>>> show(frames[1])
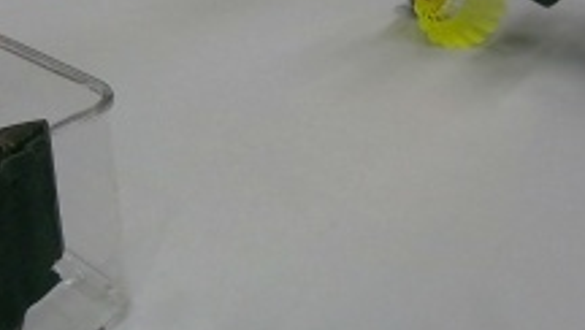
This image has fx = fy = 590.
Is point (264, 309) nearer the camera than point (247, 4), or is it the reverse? point (264, 309)
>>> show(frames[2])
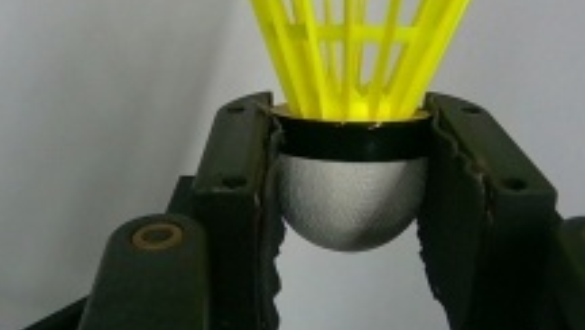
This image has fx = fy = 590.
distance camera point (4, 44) 22 cm
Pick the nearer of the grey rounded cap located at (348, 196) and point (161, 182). the grey rounded cap located at (348, 196)
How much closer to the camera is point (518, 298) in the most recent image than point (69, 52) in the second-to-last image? 27 cm
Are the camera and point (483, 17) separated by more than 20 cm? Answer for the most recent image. yes
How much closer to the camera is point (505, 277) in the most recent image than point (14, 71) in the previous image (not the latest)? 10 cm
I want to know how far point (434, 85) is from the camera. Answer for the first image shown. 34 cm
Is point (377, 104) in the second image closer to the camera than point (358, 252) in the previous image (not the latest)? yes
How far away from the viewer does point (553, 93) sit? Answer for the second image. 25 cm
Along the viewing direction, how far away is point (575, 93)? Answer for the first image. 35 cm
